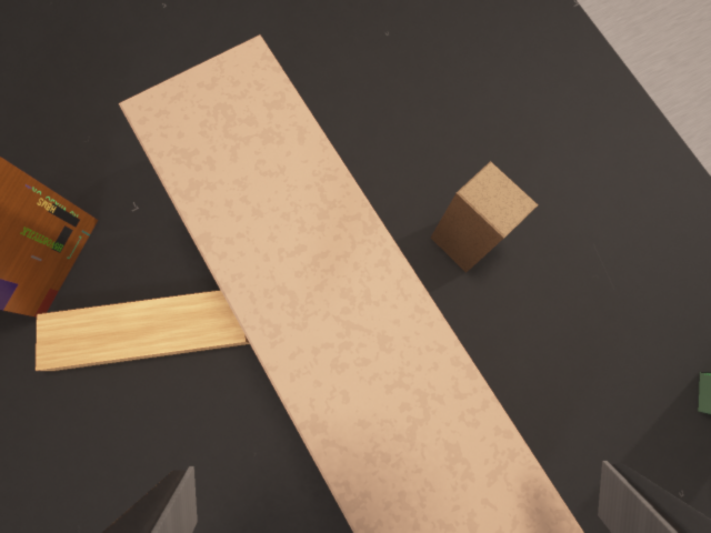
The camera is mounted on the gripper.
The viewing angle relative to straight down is 14 degrees.
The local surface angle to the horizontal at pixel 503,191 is 0 degrees.
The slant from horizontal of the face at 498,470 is 0 degrees.
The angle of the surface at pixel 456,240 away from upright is 0 degrees.
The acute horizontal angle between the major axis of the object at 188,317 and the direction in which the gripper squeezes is 7 degrees.
